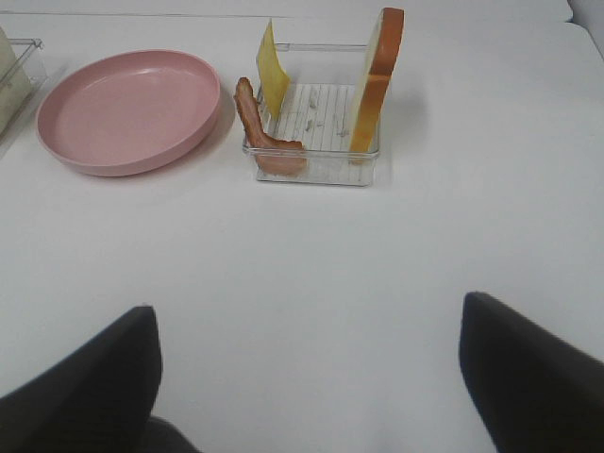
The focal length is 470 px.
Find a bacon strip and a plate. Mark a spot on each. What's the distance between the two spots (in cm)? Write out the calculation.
Bacon strip: pixel (284, 165), depth ~ 46.7 cm
Plate: pixel (128, 113), depth ~ 56.3 cm
Difference in the image plane ~ 20.1 cm
Depth difference = 56.3 - 46.7 = 9.6 cm
Straight-line distance = sqrt(difference in the image plane**2 + depth difference**2) = sqrt(20.1**2 + 9.6**2) = 22.3 cm
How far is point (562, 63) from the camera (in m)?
0.597
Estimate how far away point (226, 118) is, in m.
0.560
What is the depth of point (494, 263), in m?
0.411
